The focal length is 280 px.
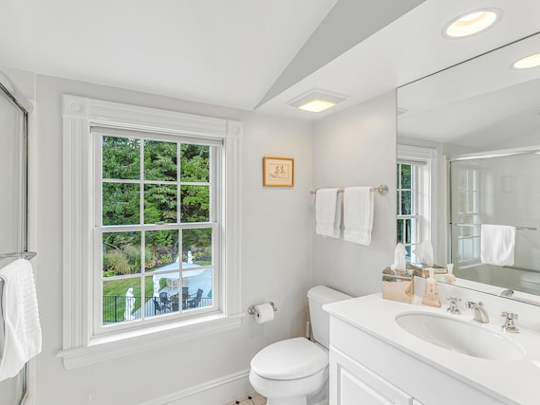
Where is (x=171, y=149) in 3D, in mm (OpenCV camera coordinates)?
(-669, -359, 1854)

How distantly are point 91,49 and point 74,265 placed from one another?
3.66ft

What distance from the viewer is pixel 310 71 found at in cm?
140

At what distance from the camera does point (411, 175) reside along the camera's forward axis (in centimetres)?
163

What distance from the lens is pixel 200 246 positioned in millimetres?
1978

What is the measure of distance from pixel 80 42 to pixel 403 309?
2.01 m

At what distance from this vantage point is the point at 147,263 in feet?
5.86

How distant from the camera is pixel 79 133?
1491 millimetres

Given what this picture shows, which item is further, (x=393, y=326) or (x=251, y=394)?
(x=251, y=394)

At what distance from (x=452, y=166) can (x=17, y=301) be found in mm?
2016

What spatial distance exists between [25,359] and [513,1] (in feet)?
6.96

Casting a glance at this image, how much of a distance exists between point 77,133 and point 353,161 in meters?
1.70

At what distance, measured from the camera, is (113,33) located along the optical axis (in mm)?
1245

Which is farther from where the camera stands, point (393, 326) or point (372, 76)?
point (372, 76)

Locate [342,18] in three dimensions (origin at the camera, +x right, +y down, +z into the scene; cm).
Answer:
(30, -78, 120)

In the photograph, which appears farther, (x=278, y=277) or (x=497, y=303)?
(x=278, y=277)

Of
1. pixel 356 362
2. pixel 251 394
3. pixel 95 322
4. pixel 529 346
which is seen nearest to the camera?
pixel 529 346

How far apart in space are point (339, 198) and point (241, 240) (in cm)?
75

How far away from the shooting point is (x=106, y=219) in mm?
1667

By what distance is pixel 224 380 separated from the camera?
191 cm

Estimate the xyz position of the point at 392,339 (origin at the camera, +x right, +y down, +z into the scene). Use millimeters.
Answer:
(474, 531, 1107)

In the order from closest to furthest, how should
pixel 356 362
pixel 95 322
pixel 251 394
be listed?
pixel 356 362 < pixel 95 322 < pixel 251 394

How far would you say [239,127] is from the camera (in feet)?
6.45
